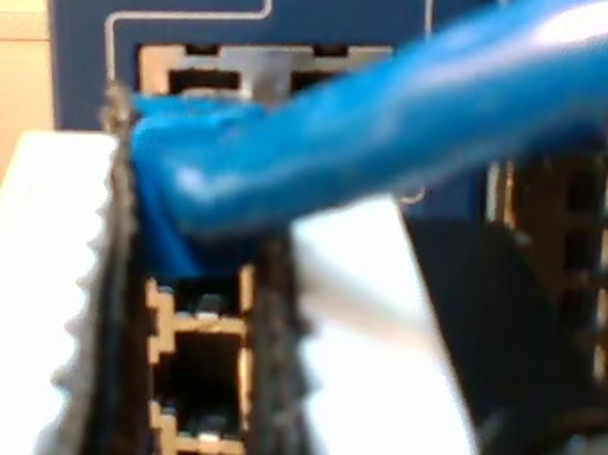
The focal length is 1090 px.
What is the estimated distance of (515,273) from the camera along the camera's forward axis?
0.292 feet

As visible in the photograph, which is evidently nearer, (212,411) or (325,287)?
(325,287)

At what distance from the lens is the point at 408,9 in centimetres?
11.0

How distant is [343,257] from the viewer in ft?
0.293

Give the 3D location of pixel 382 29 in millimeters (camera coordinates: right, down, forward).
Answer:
(8, -20, 111)

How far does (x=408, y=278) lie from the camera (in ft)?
0.286

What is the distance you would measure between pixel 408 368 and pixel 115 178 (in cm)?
3.6

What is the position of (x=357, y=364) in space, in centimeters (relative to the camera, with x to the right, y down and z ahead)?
(0.4, 0.9, 7.6)

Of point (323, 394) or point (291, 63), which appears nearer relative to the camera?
point (323, 394)

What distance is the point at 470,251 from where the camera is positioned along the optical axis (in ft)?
0.302

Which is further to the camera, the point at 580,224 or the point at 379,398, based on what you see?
the point at 580,224

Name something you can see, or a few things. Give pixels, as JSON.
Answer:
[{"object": "cable", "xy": [503, 88]}]

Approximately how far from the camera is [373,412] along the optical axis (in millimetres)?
71

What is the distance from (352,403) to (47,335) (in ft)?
0.072

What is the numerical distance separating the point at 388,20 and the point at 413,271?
3.4 centimetres

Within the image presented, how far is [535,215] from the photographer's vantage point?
105 millimetres

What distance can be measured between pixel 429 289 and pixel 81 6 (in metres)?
0.050

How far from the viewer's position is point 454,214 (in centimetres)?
11.8
